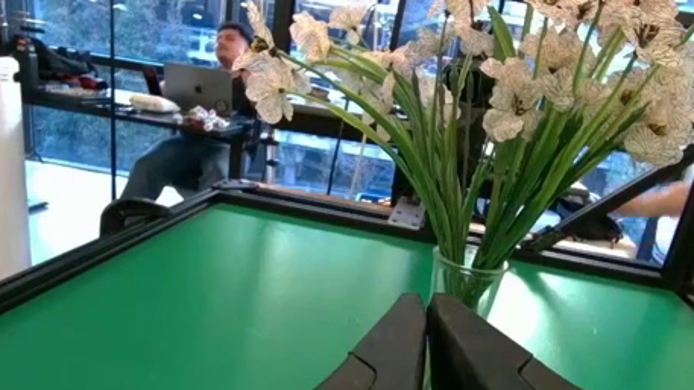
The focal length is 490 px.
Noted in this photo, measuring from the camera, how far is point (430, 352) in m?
0.094

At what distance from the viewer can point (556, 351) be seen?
1.619 feet

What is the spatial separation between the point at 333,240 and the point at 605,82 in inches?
20.62

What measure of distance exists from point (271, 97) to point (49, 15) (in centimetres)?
412.7

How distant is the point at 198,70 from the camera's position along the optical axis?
8.470 ft

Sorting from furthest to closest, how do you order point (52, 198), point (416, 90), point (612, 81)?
point (52, 198) → point (416, 90) → point (612, 81)

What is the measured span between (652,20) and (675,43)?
0.047ft

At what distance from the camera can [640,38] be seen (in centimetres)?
21.0

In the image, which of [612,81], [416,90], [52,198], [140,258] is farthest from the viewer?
[52,198]

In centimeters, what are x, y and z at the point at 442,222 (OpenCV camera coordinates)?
(5.9, 1.7, 30.0)

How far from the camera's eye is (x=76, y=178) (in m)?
3.737

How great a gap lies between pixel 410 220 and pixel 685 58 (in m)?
0.634

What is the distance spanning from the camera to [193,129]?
7.111 feet

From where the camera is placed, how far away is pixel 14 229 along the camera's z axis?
216.9 centimetres

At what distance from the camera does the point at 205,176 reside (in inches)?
104.53

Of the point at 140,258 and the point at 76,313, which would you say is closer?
the point at 76,313

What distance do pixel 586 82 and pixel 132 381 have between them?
0.355 meters

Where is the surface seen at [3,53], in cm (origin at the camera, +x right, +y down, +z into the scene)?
(-143.5, -58.8, 220.1)

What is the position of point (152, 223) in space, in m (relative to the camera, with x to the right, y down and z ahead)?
(-0.250, 0.039, 0.654)

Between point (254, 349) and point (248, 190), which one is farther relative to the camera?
point (248, 190)

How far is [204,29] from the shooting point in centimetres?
354.0

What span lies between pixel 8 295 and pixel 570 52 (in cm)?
47.3

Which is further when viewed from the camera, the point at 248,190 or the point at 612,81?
the point at 248,190
